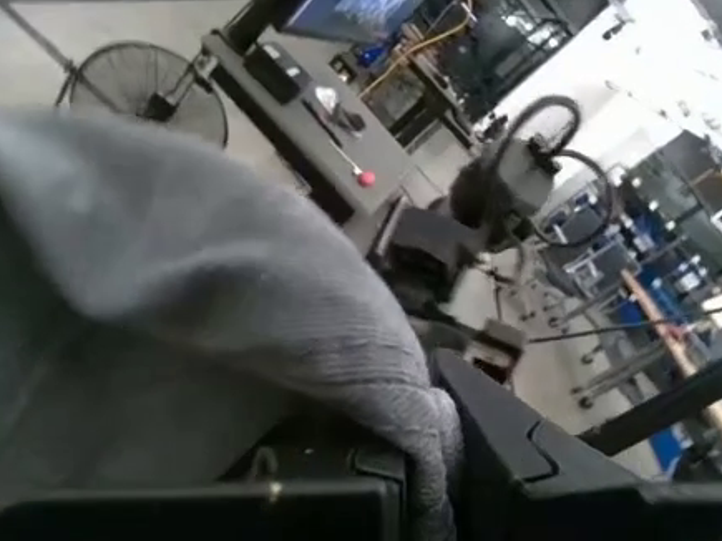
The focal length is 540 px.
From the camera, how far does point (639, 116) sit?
515.3 centimetres

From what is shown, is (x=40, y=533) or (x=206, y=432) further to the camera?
(x=206, y=432)

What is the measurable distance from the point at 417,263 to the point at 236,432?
322 millimetres

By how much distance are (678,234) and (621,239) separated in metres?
0.492

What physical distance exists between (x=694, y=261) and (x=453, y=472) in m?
5.736

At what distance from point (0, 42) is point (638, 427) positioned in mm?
2586

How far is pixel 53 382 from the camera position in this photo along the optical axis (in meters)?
0.091

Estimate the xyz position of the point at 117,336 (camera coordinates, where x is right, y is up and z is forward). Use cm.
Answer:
(-4.1, -1.1, 9.1)

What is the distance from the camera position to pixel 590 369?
539.1 centimetres

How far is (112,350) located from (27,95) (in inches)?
96.45

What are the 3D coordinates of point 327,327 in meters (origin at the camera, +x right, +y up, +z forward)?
(-0.005, -0.008, 0.079)

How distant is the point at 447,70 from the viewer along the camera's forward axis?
11.717 feet

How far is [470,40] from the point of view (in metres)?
3.494

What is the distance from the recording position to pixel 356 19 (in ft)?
3.946

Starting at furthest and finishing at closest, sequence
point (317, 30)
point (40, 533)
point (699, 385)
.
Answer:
1. point (317, 30)
2. point (699, 385)
3. point (40, 533)

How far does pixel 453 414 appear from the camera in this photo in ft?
0.259

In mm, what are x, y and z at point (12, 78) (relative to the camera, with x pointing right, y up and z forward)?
(-1350, 742, 2077)

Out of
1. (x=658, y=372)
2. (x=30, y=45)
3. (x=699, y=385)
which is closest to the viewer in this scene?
(x=699, y=385)

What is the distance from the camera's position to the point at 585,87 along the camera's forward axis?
17.011 ft

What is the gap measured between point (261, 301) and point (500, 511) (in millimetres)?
44

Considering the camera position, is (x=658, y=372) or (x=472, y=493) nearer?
(x=472, y=493)

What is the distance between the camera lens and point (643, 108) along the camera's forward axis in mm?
5116

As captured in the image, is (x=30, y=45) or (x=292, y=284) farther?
(x=30, y=45)
